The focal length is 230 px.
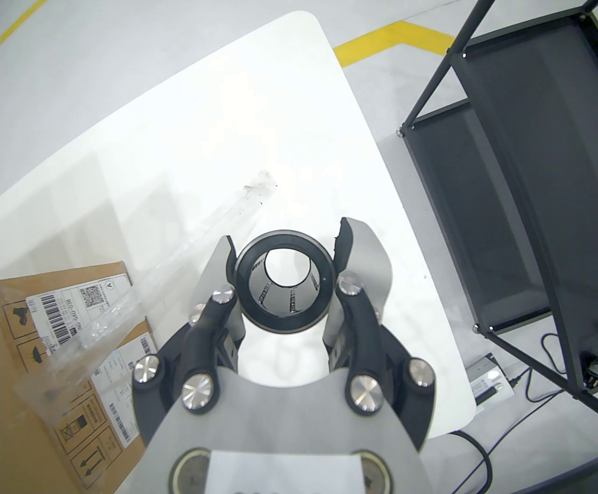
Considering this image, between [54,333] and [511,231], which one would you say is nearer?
[54,333]

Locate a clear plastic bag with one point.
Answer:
(154, 272)

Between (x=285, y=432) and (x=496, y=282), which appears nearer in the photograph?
(x=285, y=432)

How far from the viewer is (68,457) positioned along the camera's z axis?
16.9cm

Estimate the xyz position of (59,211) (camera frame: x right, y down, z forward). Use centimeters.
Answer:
(-37.8, -4.4, 34.2)

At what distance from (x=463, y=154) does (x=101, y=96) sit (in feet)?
5.713

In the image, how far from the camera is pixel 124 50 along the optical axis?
3.558ft

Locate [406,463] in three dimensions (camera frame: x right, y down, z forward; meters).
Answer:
(0.026, 0.051, 0.046)

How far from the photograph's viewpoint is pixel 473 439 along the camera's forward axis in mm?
774

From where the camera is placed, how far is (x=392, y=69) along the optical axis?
91.7 cm

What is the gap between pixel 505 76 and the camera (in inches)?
17.32

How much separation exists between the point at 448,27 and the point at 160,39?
136.4 cm

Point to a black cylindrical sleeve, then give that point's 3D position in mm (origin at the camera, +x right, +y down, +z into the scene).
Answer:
[285, 322], at (-3, 41, 109)

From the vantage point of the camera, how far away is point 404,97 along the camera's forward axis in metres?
0.912

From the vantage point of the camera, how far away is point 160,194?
1.040 feet

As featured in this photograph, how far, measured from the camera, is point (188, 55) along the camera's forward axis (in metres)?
1.024

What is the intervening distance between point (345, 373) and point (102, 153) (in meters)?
0.439

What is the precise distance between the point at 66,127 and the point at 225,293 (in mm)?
1730

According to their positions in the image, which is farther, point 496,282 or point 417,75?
point 417,75
